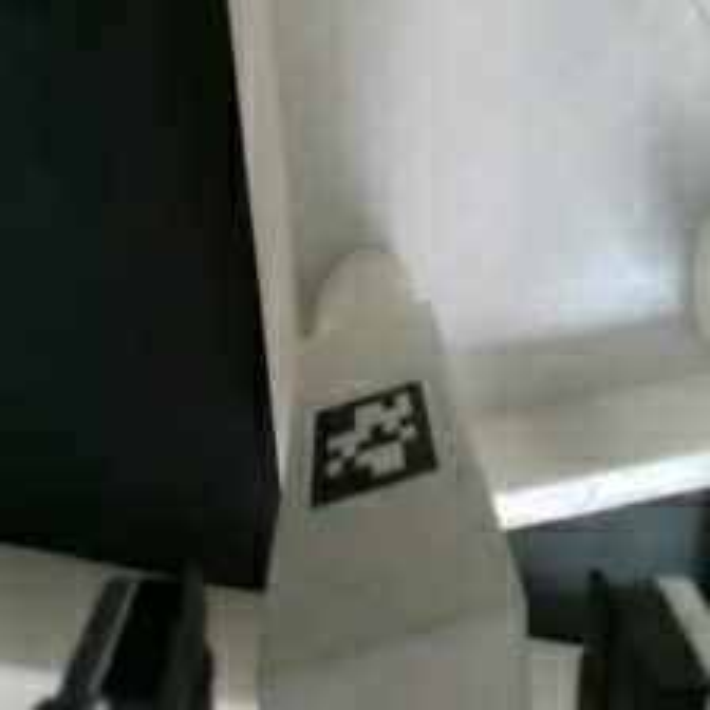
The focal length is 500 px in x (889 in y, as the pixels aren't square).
<question>The slab seen at (477,160) and the surface at (534,568): which of them is farther from the lens?</question>
<answer>the surface at (534,568)</answer>
<question>Please tell me the depth of the surface at (435,236) as seen from the camera. Measure in cm.</question>
<answer>14.2 cm</answer>
<question>What's the depth of the surface at (293,45) in this frame? Measure in cm.</question>
<answer>12.9 cm</answer>
<question>In this picture, how far from the camera is the surface at (496,486)? Measure in cm.</question>
<answer>13.1 cm</answer>
<question>Find the distance between the surface at (283,175) and the camera. Measure in cm.</question>
<answer>13.6 cm</answer>
